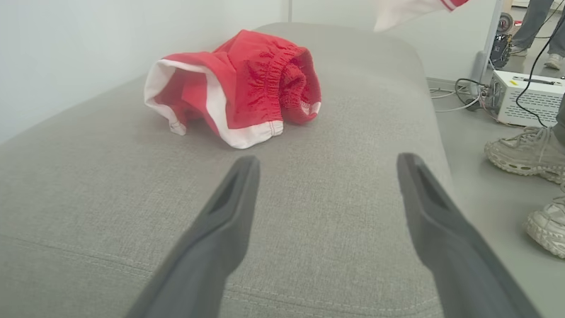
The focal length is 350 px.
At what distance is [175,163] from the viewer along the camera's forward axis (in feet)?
1.214

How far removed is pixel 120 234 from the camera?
0.306m

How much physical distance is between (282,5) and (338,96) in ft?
3.403

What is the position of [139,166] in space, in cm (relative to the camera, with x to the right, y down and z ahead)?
(-14.0, 0.8, 36.5)

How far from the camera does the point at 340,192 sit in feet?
1.092

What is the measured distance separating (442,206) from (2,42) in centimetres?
68.6

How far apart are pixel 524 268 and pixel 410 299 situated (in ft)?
1.993

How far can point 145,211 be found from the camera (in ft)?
1.052

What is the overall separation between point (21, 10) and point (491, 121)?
1.410m

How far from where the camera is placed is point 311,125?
1.421 ft

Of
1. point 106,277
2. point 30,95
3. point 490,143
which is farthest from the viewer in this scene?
point 490,143

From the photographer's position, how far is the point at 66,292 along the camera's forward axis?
0.966 feet

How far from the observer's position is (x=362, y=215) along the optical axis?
1.016 feet

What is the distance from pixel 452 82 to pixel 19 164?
154.7 cm

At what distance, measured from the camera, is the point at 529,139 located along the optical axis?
3.139ft

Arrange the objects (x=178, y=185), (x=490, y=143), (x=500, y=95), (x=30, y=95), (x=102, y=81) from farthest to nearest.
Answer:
(x=500, y=95) → (x=490, y=143) → (x=102, y=81) → (x=30, y=95) → (x=178, y=185)

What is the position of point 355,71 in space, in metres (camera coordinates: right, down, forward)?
(0.140, -0.166, 0.637)

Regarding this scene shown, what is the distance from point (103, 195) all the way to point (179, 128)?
0.104 m

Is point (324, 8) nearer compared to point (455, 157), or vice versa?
point (455, 157)

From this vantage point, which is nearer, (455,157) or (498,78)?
(455,157)

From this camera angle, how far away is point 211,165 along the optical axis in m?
0.366

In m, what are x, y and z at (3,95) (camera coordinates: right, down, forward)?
(-0.435, -0.100, 0.583)
